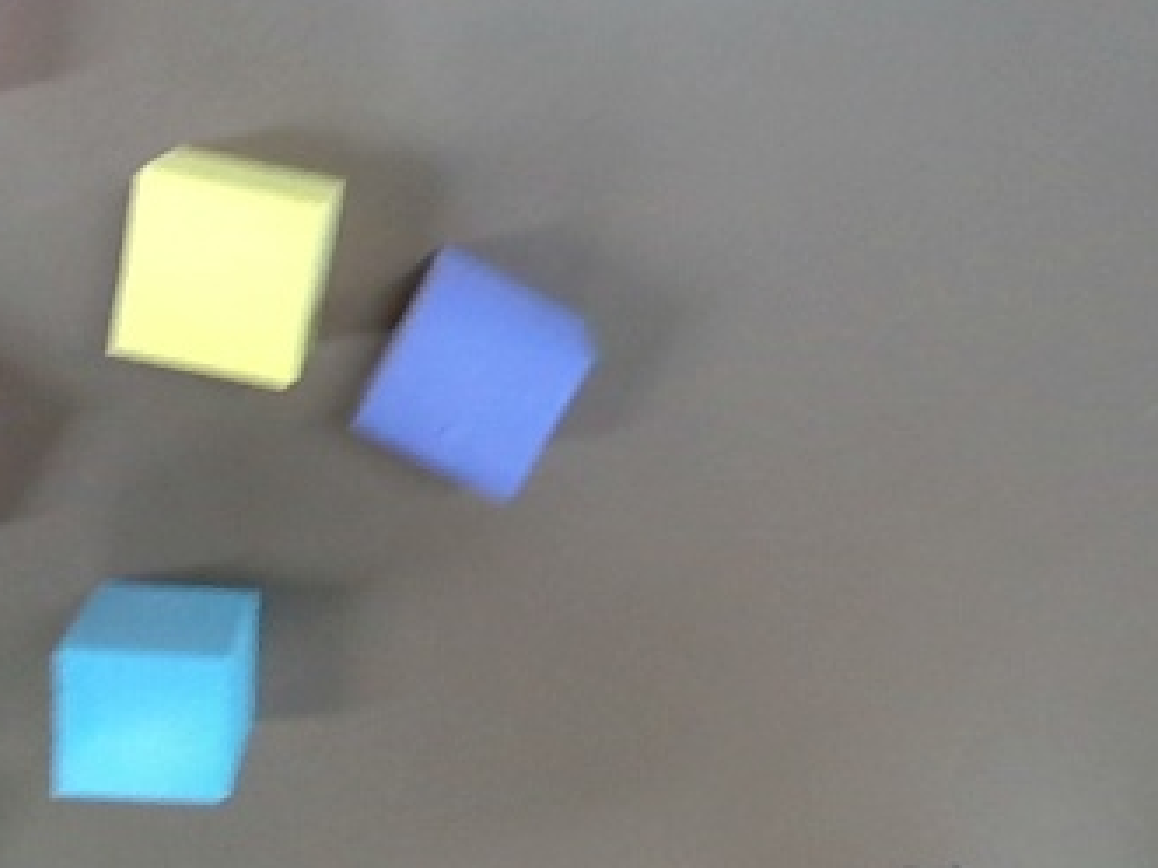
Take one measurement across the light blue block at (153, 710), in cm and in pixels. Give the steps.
Real size ~ 7.9 cm
Opposite edges: (150, 798), (158, 585)
Size in the image = sqrt((158 - 150)**2 + (798 - 585)**2) = 213 px
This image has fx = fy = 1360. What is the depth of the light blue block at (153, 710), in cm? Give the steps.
Distance = focal length * real size / size in the image = 1360 * 7.9 / 213 = 50.4 cm
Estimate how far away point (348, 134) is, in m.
0.49
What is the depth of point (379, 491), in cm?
53.0
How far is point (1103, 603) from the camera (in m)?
0.57
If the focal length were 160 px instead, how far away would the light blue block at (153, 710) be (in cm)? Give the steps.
Distance = focal length * real size / size in the image = 160 * 7.9 / 213 = 5.9 cm
